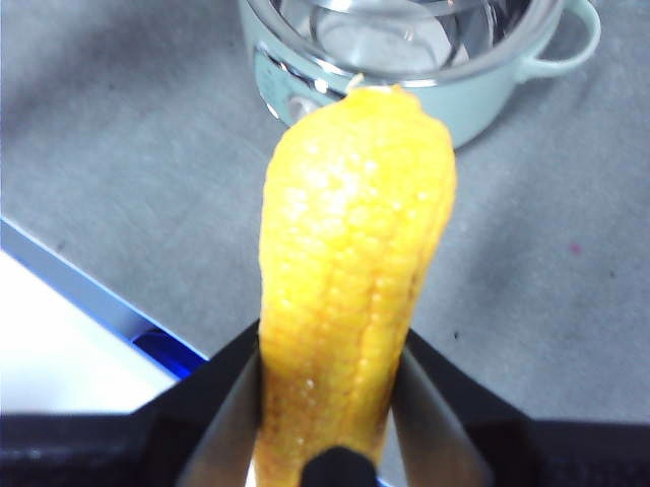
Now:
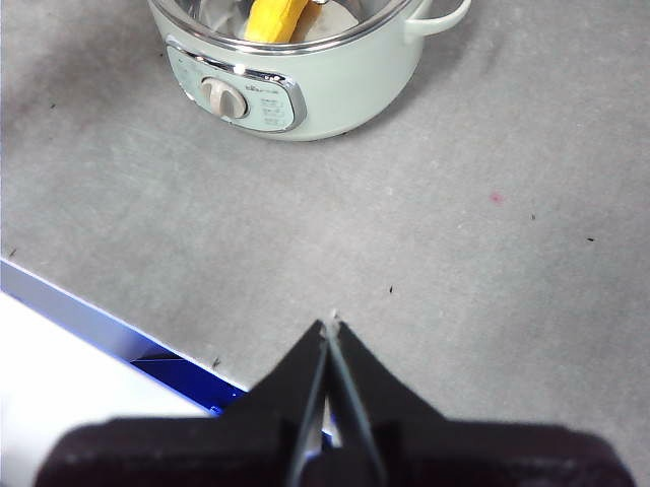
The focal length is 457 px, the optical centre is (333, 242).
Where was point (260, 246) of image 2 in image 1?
hidden
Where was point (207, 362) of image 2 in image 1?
hidden
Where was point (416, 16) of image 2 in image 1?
[534, 56]
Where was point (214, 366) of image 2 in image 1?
hidden
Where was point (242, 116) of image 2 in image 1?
hidden
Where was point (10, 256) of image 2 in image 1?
[58, 248]
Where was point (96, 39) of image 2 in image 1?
[163, 17]
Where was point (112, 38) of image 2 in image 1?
[179, 18]
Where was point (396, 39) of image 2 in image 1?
[507, 75]
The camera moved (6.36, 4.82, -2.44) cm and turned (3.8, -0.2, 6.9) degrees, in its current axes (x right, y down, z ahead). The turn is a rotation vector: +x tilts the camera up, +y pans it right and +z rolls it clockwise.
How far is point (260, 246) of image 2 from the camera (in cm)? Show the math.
Match in image 1: hidden, so can't triangulate
Depth: about 42.2 cm
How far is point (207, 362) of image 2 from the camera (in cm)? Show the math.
Match in image 1: hidden, so can't triangulate
Depth: about 39.0 cm
